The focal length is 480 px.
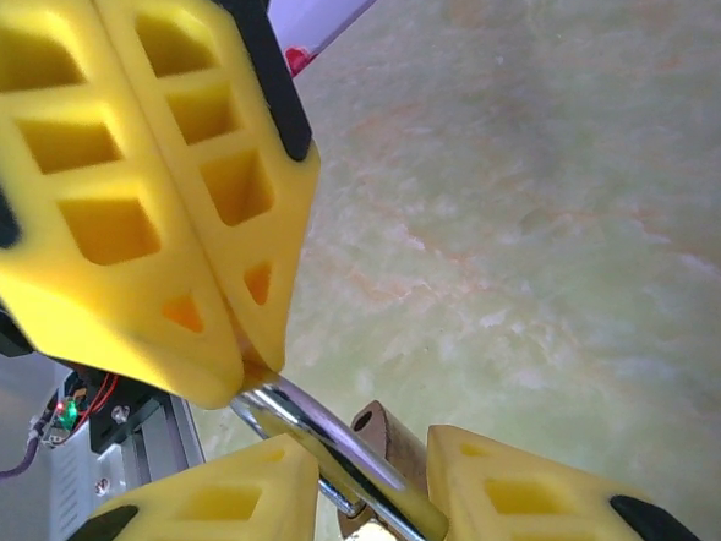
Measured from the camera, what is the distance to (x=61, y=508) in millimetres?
347

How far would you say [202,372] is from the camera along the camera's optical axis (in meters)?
0.068

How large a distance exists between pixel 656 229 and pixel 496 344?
0.095 meters

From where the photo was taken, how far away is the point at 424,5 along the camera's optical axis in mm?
532

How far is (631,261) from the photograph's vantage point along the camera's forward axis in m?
0.224

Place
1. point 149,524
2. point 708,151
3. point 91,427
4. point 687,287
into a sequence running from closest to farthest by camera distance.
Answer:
point 149,524 < point 687,287 < point 708,151 < point 91,427

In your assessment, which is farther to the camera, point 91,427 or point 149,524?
point 91,427

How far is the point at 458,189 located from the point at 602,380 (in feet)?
0.527

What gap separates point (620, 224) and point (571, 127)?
0.089 meters

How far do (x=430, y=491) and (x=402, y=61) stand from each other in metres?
0.462

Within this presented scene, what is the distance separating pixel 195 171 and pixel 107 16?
0.079ft

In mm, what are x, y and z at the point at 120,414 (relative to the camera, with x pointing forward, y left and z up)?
(351, 177, -106)

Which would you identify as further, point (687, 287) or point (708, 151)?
point (708, 151)

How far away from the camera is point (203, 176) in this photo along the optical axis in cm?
7.2

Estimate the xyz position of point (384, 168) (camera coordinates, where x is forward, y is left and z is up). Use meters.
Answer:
(0.381, -0.020, 0.082)

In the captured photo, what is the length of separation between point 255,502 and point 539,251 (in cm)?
22.0

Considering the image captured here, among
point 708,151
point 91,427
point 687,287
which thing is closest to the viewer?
point 687,287

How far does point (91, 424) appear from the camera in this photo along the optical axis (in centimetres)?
37.3

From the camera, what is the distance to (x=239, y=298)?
71 mm

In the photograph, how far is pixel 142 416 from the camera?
356mm

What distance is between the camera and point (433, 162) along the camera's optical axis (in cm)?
35.1

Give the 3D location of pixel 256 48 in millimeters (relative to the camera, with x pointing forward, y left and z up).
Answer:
(77, 17, 36)
